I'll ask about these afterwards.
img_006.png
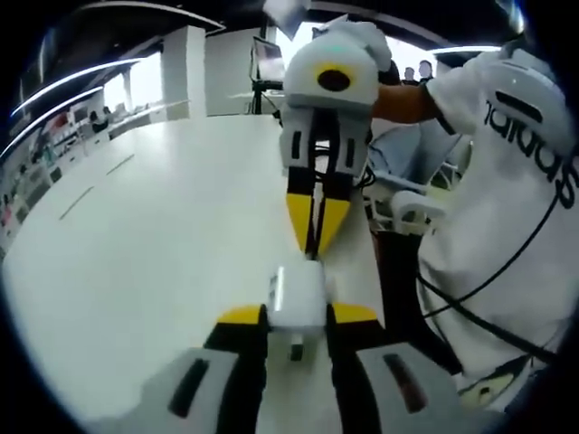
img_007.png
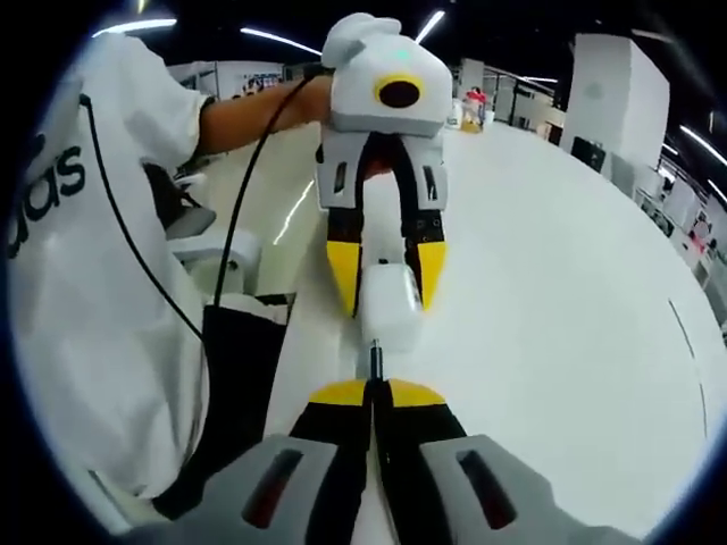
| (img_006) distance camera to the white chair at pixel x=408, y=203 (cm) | 43 |
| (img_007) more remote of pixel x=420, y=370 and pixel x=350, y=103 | pixel x=420, y=370 |
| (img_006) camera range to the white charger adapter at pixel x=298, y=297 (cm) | 10 |
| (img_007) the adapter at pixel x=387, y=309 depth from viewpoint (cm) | 13 |
